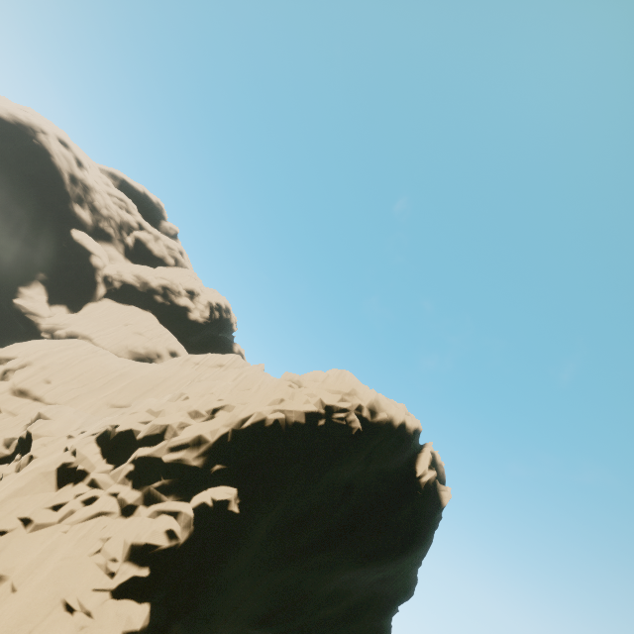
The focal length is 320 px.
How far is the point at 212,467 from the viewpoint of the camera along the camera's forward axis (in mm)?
16266

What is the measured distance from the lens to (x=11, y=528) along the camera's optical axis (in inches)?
562

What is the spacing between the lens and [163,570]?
1391cm

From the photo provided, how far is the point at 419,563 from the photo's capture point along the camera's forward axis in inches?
858

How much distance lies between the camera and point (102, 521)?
601 inches

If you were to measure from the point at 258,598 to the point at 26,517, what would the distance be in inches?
495

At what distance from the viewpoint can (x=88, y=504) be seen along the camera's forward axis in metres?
16.3

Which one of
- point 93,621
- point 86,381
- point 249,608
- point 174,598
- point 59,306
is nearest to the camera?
point 93,621

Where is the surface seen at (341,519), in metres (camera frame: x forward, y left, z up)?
(18.28, -1.40, -11.68)

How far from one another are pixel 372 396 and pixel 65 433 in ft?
65.4

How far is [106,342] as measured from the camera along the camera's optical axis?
69.4 metres

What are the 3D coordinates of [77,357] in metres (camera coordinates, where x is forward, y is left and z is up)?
(30.72, 23.18, -3.89)

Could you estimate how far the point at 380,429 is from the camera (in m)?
20.7

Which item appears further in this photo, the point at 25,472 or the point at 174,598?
the point at 25,472

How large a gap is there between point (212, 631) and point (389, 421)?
1460cm

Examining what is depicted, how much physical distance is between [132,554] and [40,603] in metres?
3.07

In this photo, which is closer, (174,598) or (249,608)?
(174,598)

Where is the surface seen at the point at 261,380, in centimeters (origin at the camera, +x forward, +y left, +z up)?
(2259, 399, -455)

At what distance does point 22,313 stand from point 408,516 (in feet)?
276

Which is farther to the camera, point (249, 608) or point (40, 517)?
point (249, 608)

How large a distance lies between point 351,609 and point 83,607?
50.8ft

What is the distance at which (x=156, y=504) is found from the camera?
15.8 m

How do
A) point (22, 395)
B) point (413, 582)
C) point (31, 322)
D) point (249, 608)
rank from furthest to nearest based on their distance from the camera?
point (31, 322) > point (22, 395) > point (413, 582) > point (249, 608)
